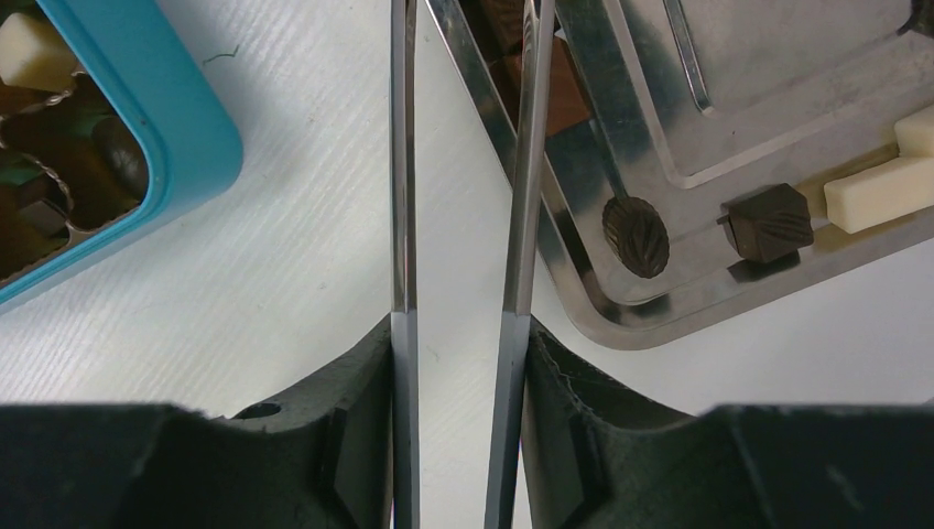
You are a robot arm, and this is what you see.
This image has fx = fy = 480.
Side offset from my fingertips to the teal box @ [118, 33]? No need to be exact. 109 millimeters to the left
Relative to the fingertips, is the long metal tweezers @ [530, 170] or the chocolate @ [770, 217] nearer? the long metal tweezers
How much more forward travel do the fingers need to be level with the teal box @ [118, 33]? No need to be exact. approximately 71 millimeters
